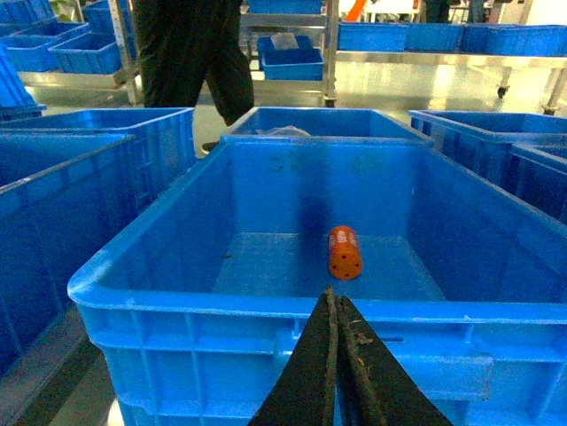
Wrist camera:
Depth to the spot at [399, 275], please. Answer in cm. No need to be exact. 50 cm
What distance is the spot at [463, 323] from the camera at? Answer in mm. 168 mm
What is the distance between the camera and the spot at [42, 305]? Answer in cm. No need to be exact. 37 cm
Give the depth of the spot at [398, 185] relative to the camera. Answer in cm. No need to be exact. 56 cm
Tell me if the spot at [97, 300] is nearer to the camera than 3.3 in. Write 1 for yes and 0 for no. 0
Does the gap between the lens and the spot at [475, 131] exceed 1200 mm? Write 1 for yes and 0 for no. 0
